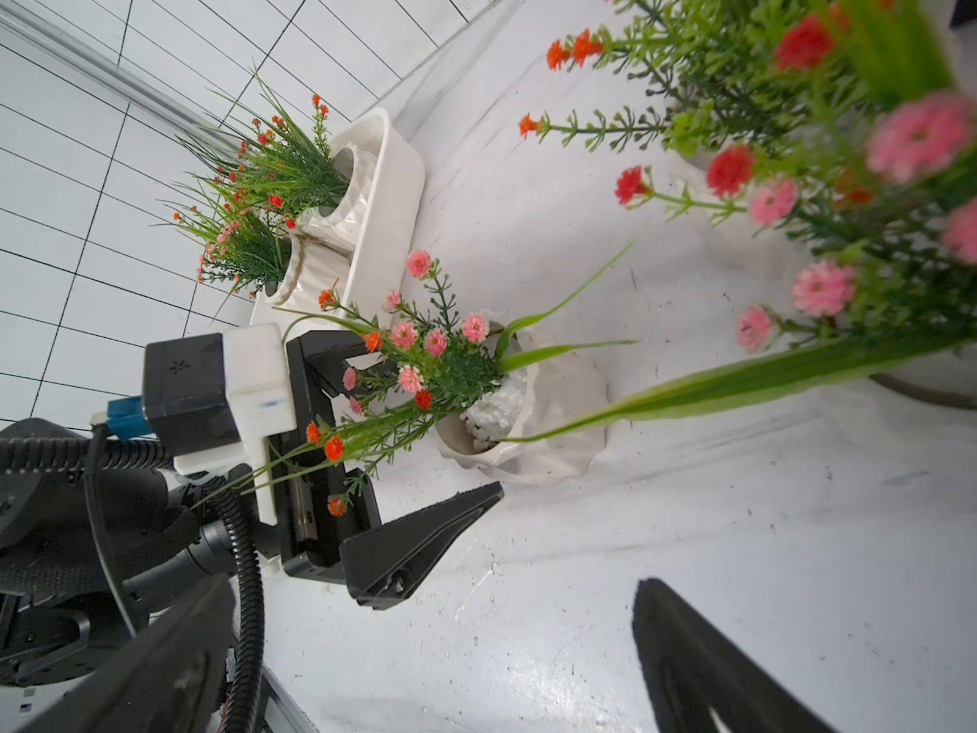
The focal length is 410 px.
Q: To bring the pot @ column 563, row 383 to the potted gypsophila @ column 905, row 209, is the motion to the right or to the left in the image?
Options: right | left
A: right
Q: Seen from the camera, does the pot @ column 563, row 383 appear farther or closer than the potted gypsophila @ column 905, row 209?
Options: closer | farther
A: farther
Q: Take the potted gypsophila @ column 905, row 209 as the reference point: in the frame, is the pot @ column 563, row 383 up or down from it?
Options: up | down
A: down
